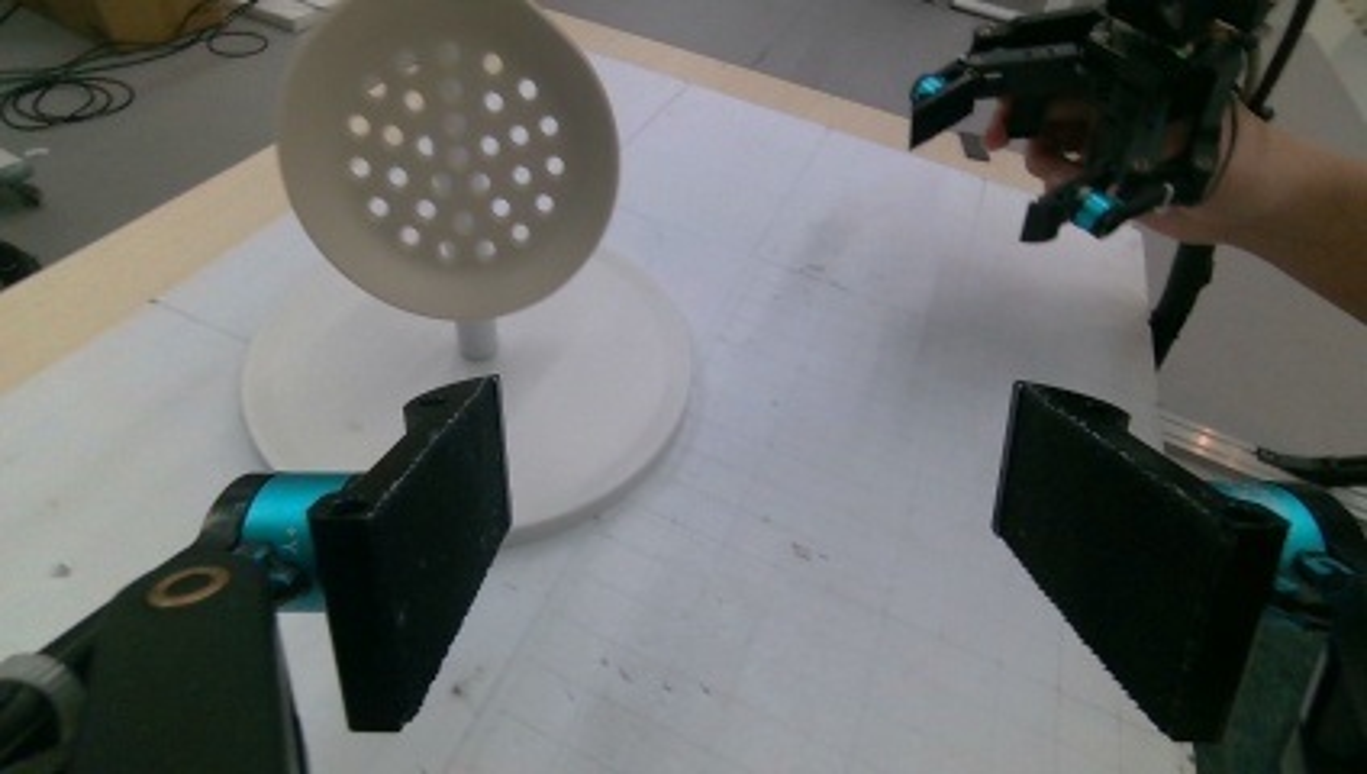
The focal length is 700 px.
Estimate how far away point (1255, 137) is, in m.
0.328
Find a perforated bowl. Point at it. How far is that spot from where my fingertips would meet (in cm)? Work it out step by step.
Where the fingertips would meet: at (747, 426), depth ≈ 11.2 cm
Perforated bowl: at (449, 130), depth ≈ 23.2 cm
Ahead = object depth − fingertip depth = 23.2 − 11.2 = 12.0 cm
Right of the fingertips ≈ -8.8 cm
Down from the fingertips ≈ -9.2 cm
Straight-line distance = √(ahead² + right² + down²) = √(12.0² + (-8.8)² + (-9.2)²) = 17.5 cm
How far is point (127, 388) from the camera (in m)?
0.311
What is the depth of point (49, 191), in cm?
132.9
